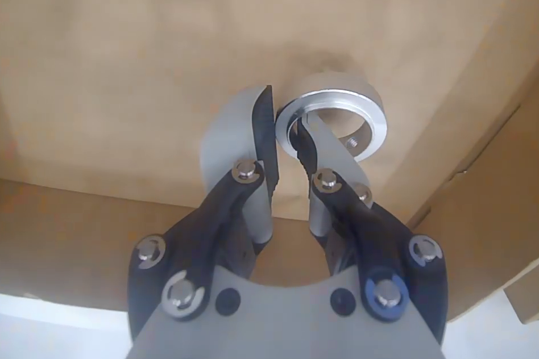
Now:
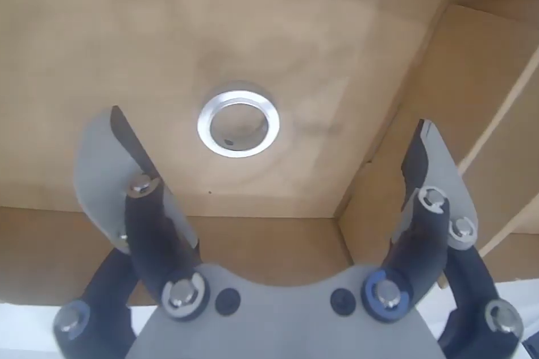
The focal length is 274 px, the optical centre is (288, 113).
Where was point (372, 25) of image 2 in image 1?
[507, 1]
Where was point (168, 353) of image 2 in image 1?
on the gripper
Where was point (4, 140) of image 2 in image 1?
[52, 116]
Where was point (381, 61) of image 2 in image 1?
[508, 50]
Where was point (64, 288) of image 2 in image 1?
[108, 289]
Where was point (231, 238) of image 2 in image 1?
[290, 246]
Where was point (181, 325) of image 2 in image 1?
on the gripper
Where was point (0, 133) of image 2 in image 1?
[47, 108]
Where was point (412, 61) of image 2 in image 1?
out of view
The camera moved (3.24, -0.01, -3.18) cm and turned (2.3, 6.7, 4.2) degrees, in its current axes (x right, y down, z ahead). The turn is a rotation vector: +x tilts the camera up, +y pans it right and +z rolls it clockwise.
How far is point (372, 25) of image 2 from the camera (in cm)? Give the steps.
Match in image 1: (507, 1)
Lens distortion: too large to triangulate
Depth by eye ≈ 16.8 cm
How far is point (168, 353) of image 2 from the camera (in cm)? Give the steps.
Match in image 1: it moves with the camera, so can't triangulate
Depth by eye ≈ 5.0 cm
